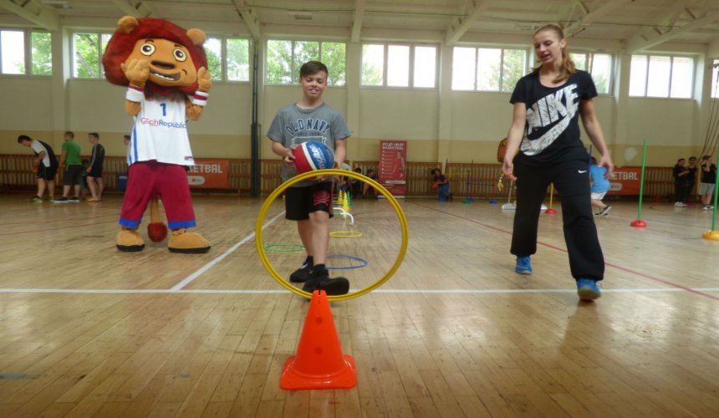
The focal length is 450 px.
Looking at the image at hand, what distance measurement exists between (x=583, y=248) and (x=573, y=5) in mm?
15141

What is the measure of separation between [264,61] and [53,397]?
17271 mm

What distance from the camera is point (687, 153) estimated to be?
1897 centimetres

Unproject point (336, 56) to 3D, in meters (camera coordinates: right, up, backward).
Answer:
(-0.91, 6.01, -17.64)

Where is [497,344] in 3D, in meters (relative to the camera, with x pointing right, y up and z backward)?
(0.65, -0.64, -2.10)

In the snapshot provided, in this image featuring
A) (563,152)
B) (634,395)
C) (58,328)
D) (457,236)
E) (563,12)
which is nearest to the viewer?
(634,395)

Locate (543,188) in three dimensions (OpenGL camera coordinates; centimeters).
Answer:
(135, 15, -329)

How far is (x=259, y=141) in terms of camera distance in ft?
57.4

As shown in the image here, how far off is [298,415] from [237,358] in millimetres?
554

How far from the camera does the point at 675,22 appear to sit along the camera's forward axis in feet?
52.4

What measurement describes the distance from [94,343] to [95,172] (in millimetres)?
11000

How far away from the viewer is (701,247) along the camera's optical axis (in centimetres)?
555

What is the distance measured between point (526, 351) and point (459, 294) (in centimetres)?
104

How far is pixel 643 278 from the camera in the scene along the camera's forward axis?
363cm

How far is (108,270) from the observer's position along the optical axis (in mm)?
3666

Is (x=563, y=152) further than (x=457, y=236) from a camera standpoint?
No

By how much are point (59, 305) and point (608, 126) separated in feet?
66.8

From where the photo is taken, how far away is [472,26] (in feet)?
56.2

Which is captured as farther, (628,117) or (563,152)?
(628,117)

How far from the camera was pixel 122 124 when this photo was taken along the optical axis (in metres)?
17.2

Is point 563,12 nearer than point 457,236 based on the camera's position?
No

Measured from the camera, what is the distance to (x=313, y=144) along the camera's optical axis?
8.57ft

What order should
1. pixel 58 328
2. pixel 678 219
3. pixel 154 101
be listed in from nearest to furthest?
pixel 58 328 < pixel 154 101 < pixel 678 219
